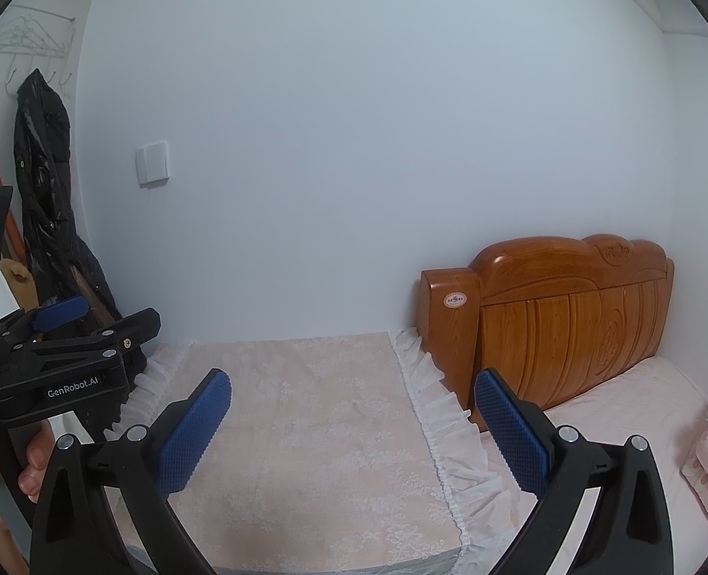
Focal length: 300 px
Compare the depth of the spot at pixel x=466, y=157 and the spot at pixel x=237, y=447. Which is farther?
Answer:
The spot at pixel x=466, y=157.
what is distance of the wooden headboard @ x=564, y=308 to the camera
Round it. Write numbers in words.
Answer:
Seventy-one centimetres.
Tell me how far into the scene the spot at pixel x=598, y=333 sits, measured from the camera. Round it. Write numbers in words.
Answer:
Seventy-four centimetres.
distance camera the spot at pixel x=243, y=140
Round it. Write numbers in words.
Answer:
Fifty-four centimetres.
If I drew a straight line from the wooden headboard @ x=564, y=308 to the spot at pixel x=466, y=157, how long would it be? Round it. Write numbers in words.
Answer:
Fifty-two centimetres.
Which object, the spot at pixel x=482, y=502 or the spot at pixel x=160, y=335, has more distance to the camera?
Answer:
The spot at pixel x=160, y=335.
